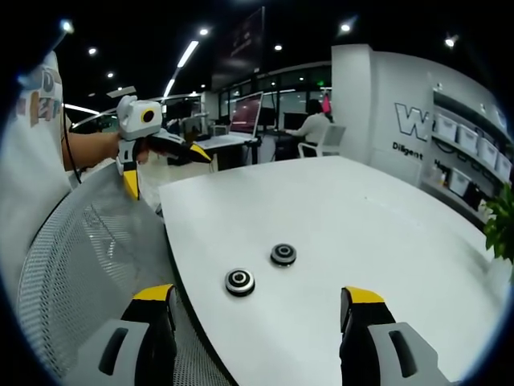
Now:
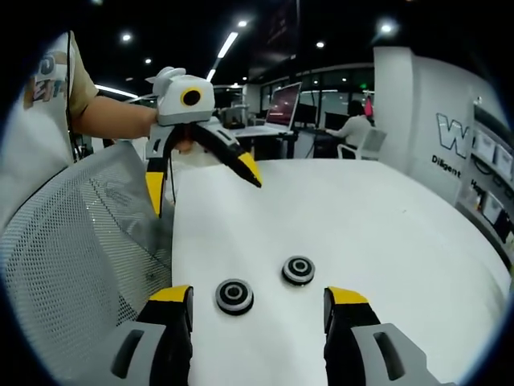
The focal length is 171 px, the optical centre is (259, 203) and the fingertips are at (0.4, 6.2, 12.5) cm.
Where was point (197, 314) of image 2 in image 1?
[205, 299]
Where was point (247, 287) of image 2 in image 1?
[249, 273]
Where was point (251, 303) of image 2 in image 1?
[254, 285]
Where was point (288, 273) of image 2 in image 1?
[276, 256]
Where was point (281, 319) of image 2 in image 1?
[278, 293]
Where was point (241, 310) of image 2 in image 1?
[246, 291]
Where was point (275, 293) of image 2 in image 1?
[268, 274]
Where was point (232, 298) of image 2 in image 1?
[238, 282]
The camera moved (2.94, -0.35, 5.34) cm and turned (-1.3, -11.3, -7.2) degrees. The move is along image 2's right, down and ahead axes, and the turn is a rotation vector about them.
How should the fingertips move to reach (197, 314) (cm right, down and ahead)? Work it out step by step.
In image 1: (205, 299)
Lens distortion: too large to triangulate
Depth: about 15.7 cm
Right of the camera: about -7.1 cm
Down from the camera: about 12.6 cm
From the fingertips = (right, down, depth) - fingertips = (-7.1, 12.6, 15.7) - (0.4, 6.2, 12.5) = (-7.5, 6.4, 3.2) cm
Between the fingers? no
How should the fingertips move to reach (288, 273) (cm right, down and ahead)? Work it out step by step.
In image 1: (276, 256)
Lens distortion: too large to triangulate
Depth: about 19.8 cm
Right of the camera: about 3.7 cm
Down from the camera: about 8.6 cm
From the fingertips = (right, down, depth) - fingertips = (3.7, 8.6, 19.8) - (0.4, 6.2, 12.5) = (3.3, 2.4, 7.3) cm
Between the fingers? no
